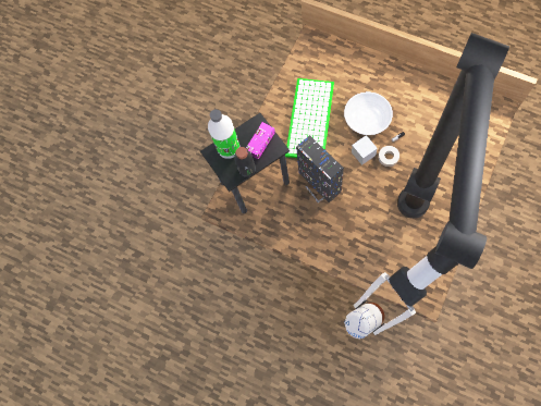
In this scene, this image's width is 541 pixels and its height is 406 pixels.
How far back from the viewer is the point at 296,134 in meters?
1.80

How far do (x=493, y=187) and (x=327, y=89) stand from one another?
1.30m

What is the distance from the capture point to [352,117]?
1.81 m

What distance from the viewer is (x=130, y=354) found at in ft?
8.42

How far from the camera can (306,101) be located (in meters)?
1.83

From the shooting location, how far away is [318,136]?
1.79m

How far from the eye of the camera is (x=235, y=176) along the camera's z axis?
4.959ft

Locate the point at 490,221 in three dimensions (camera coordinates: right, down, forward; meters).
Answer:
(1.113, 0.093, 2.610)

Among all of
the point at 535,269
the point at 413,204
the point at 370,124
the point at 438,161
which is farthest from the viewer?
the point at 535,269

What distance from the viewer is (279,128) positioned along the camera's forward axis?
182.9cm

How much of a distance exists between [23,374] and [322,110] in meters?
1.93

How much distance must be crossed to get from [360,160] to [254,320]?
1150 millimetres

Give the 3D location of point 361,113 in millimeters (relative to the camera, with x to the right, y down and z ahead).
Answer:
(317, -308, 1815)

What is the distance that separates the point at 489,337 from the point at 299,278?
942 millimetres

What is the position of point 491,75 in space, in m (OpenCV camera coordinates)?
(0.461, -0.266, 1.080)

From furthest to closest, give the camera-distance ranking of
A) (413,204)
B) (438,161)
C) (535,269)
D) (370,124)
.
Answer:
(535,269), (370,124), (413,204), (438,161)

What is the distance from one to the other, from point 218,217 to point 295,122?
417mm

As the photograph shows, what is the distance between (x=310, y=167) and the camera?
1.60 metres

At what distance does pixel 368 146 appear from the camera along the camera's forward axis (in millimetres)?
1714

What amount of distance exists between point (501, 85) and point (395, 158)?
1.450 feet

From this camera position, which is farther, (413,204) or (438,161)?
(413,204)

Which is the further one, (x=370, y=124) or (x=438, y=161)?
(x=370, y=124)
